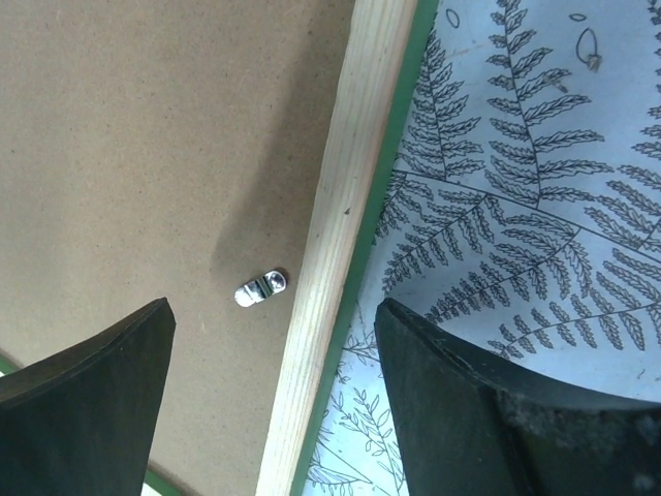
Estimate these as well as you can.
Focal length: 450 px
To line the gripper up with the green strip at (418, 28), it needs to move 4 cm right.
In the gripper's forward direction, the gap from the tips to the green strip at (418, 28) measures 4 cm.
Only counting the approach direction, the metal clip at (270, 284) is forward of the fingertip plane by 1 cm.
